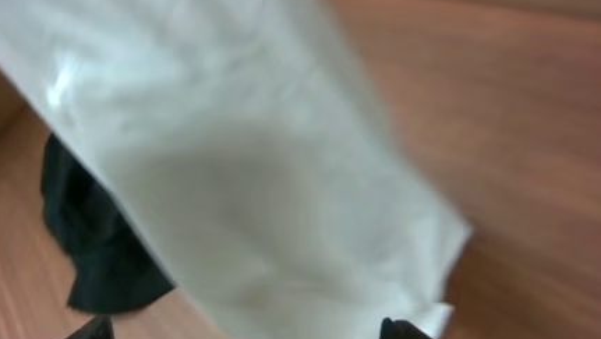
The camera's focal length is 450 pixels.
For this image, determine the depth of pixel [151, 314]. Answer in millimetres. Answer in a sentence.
Pixel [151, 314] sits 431 mm from the camera.
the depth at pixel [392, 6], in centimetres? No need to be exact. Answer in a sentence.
The camera sees pixel [392, 6] at a depth of 54 cm.
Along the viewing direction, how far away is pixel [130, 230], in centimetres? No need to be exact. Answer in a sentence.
Along the camera's viewing axis, pixel [130, 230] is 44 cm out.
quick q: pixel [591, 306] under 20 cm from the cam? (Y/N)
N
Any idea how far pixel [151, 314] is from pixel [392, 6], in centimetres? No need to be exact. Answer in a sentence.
The direct distance between pixel [151, 314] and pixel [392, 6] works out to 43 cm.
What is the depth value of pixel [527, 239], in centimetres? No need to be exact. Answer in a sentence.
Pixel [527, 239] appears at a camera distance of 35 cm.
